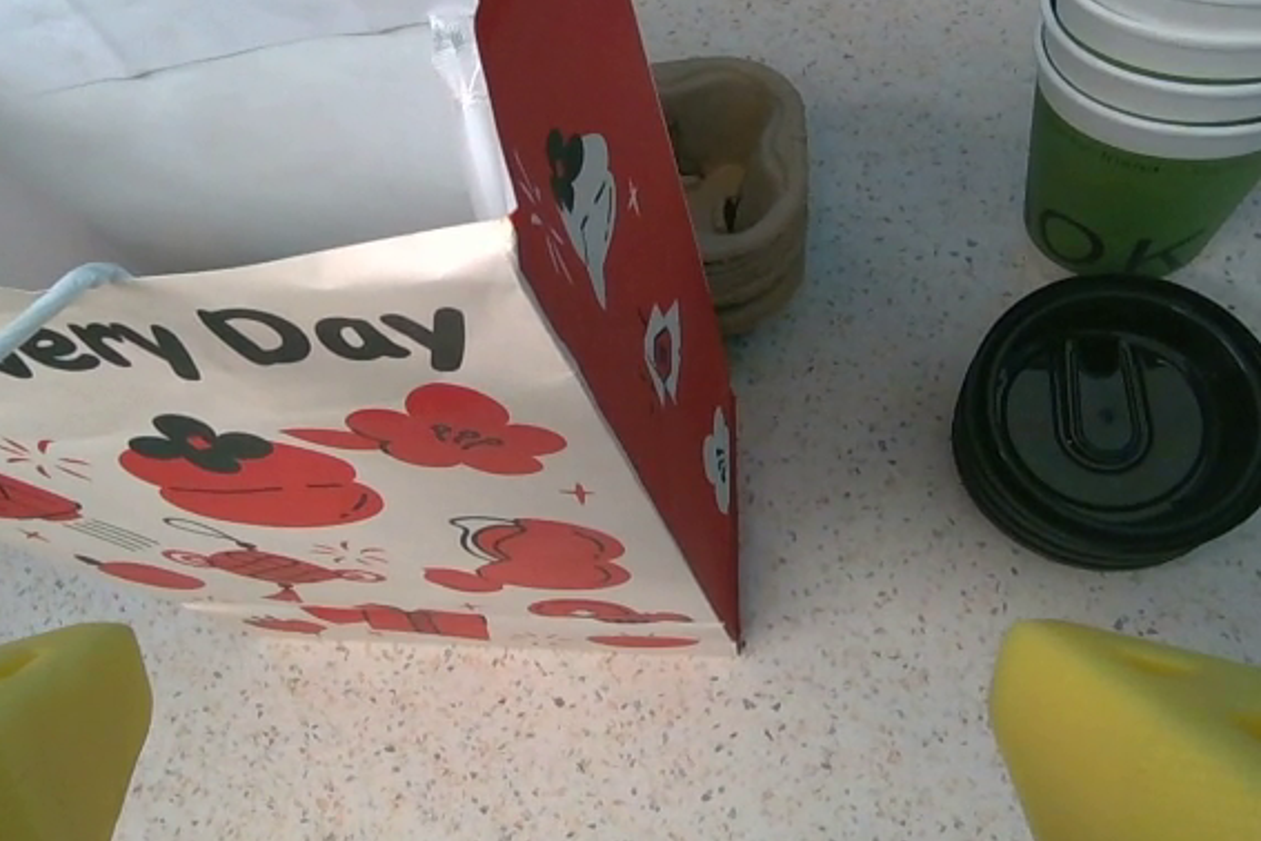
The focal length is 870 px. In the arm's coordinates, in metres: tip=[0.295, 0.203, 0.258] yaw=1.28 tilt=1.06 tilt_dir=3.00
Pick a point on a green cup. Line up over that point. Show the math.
Green cup: pixel (1130, 194)
Going straight down, the gripper lands at: (753, 833)
Error right in the image ≈ 0.156 m
Error up in the image ≈ 0.181 m
Image right, in the arm's axes = (cos(yaw), sin(yaw)) = (cos(1.28), sin(1.28)) = (0.287, 0.958)
Image up, in the arm's axes = (-sin(yaw), cos(yaw)) = (-0.958, 0.287)
Move = error right × image right + error up × image up = 0.156 × (0.287, 0.958) + 0.181 × (-0.958, 0.287) = (-0.129, 0.201) m
Target = tip + move = (0.295, 0.203) + (-0.129, 0.201) = (0.166, 0.404) m
Length of the move = √((-0.129)² + 0.201²) = 0.239 m
Lined up already (within 0.02 m)? 0.239 ≥ 0.02, so no
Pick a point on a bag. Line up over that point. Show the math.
Bag: pixel (388, 379)
Going straight down, the gripper lands at: (753, 833)
Error right in the image ≈ -0.035 m
Error up in the image ≈ 0.051 m
Image right, in the arm's axes = (cos(yaw), sin(yaw)) = (cos(1.28), sin(1.28)) = (0.287, 0.958)
Image up, in the arm's axes = (-sin(yaw), cos(yaw)) = (-0.958, 0.287)
Move = error right × image right + error up × image up = -0.035 × (0.287, 0.958) + 0.051 × (-0.958, 0.287) = (-0.059, -0.019) m
Target = tip + move = (0.295, 0.203) + (-0.059, -0.019) = (0.236, 0.184) m
Length of the move = √((-0.059)² + (-0.019)²) = 0.062 m
Lined up already (within 0.02 m)? 0.062 ≥ 0.02, so no
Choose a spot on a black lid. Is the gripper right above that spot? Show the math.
Black lid: pixel (1110, 399)
Going straight down, the gripper lands at: (753, 833)
Error right in the image ≈ 0.137 m
Error up in the image ≈ 0.120 m
Image right, in the arm's axes = (cos(yaw), sin(yaw)) = (cos(1.28), sin(1.28)) = (0.287, 0.958)
Image up, in the arm's axes = (-sin(yaw), cos(yaw)) = (-0.958, 0.287)
Move = error right × image right + error up × image up = 0.137 × (0.287, 0.958) + 0.120 × (-0.958, 0.287) = (-0.076, 0.166) m
Target = tip + move = (0.295, 0.203) + (-0.076, 0.166) = (0.219, 0.369) m
Length of the move = √((-0.076)² + 0.166²) = 0.183 m
Lined up (within 0.02 m)? 0.183 ≥ 0.02, so no
